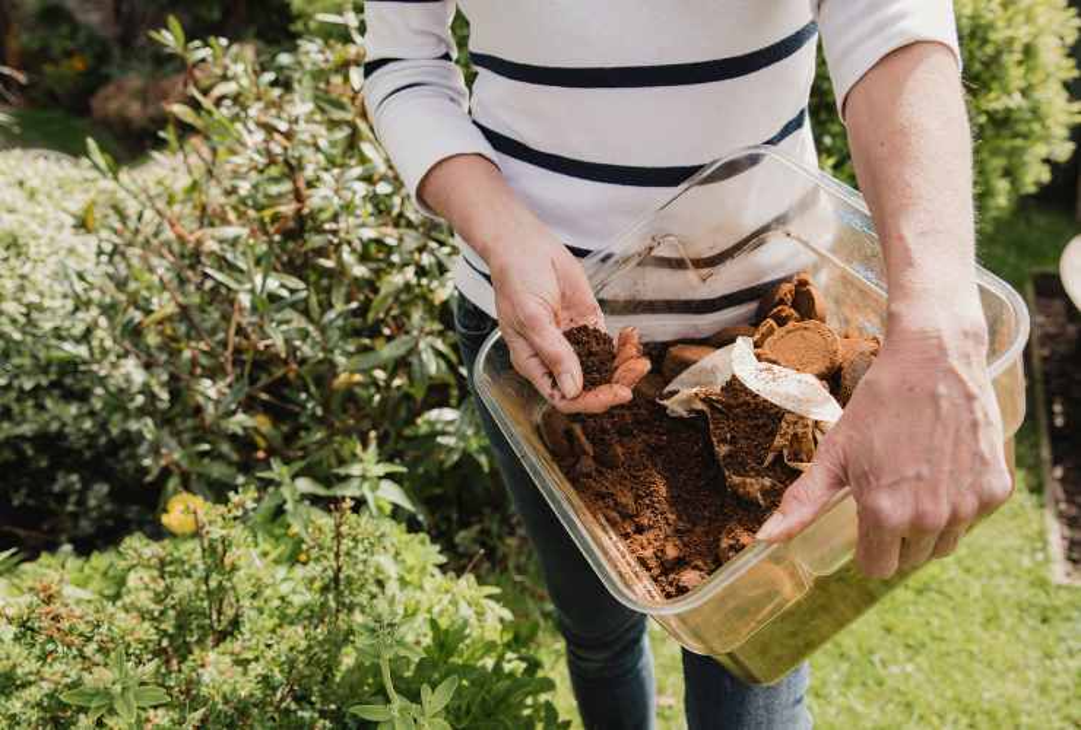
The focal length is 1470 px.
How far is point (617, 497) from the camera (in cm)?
91.7
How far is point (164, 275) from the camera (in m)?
1.649
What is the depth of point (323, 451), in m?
1.616
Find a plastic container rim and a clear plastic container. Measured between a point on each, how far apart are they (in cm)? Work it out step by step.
Plastic container rim: at (842, 495), depth ≈ 78.2 cm
Clear plastic container: at (694, 301), depth ≈ 102.3 cm
Offset across the image ≈ 12.5 cm
Depth offset = 102.3 - 78.2 = 24.1 cm
Straight-line distance = √(offset across the image² + depth offset²) = √(12.5² + 24.1²) = 27.1 cm
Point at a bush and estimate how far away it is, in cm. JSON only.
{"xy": [287, 295], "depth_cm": 157.2}
